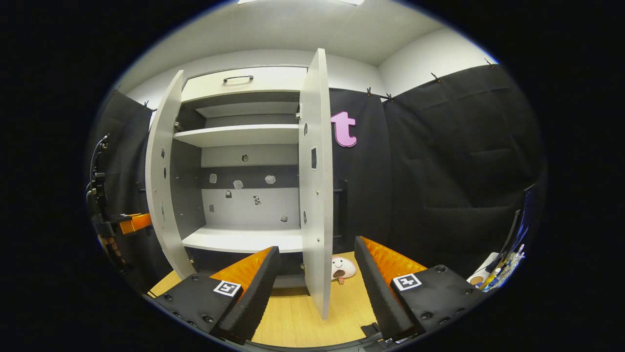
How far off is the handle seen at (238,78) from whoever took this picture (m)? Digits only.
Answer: 0.403
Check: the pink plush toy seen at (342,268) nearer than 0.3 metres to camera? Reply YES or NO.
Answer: NO.
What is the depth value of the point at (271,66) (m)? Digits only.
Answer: 0.439
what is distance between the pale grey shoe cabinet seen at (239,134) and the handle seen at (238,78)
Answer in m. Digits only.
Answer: 0.251
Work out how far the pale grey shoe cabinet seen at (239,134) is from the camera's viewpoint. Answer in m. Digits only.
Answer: 0.488
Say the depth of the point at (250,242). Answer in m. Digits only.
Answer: 0.506
